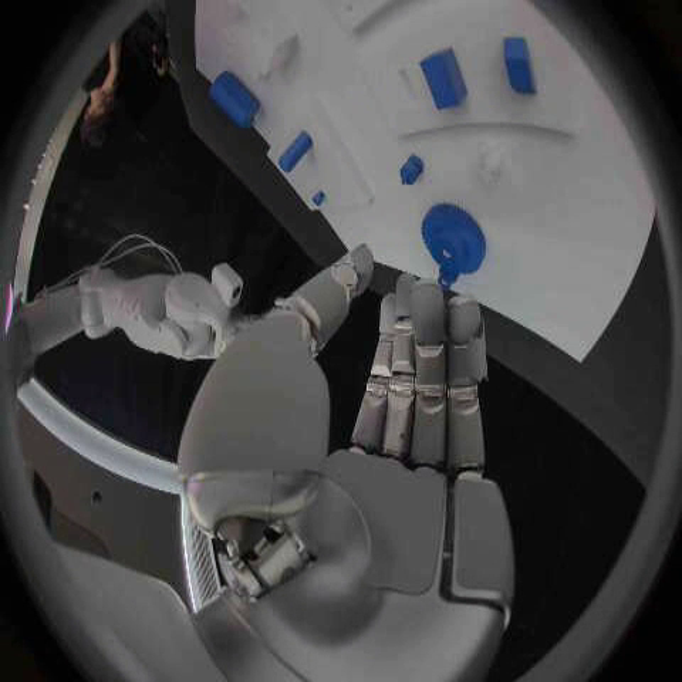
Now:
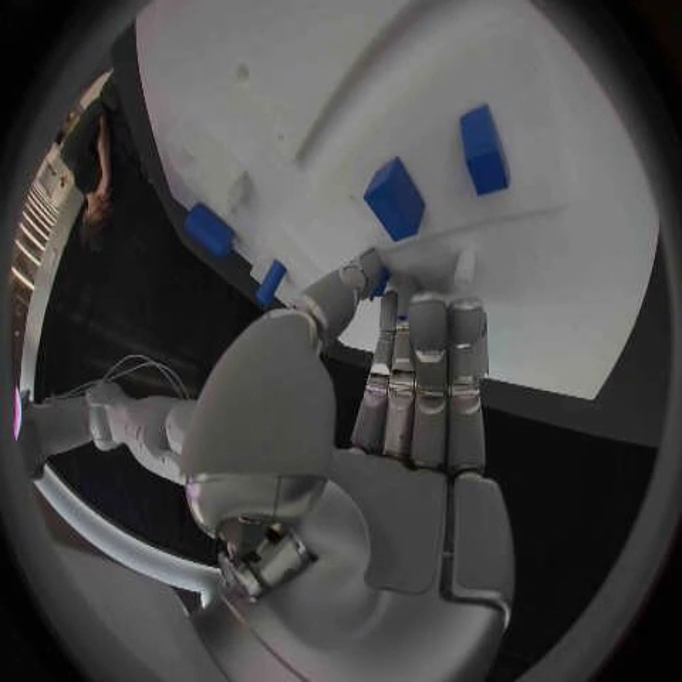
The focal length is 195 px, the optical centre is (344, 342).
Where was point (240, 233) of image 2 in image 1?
[266, 106]
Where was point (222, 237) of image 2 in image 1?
[246, 107]
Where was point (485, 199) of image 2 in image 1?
[517, 99]
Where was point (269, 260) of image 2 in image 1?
[296, 131]
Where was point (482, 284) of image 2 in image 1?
[502, 190]
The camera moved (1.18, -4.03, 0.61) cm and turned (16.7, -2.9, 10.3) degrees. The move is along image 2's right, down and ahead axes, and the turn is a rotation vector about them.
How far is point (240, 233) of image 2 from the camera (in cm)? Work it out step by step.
Same point in image 1: (266, 106)
Lens distortion: too large to triangulate
Estimated depth ≈ 19.5 cm
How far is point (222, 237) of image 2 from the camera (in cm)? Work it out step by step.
Same point in image 1: (246, 107)
Lens distortion: too large to triangulate
Estimated depth ≈ 18.7 cm
